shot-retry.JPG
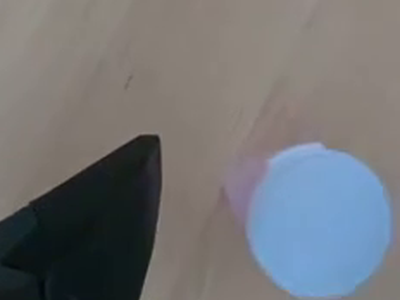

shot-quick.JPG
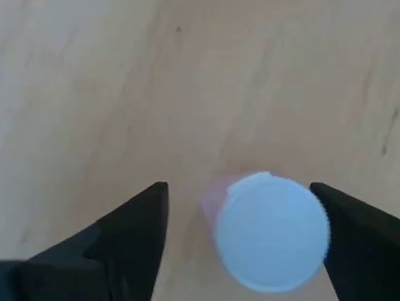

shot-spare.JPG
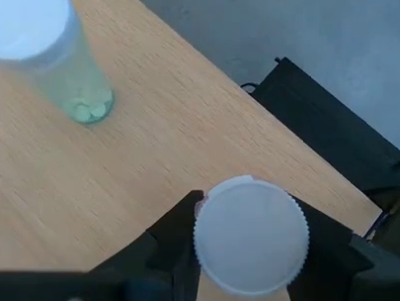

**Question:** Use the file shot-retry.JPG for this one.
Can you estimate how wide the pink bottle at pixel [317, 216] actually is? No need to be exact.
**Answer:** about 3 centimetres

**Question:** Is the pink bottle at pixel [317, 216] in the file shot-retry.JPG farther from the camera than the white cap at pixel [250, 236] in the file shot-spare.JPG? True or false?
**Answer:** true

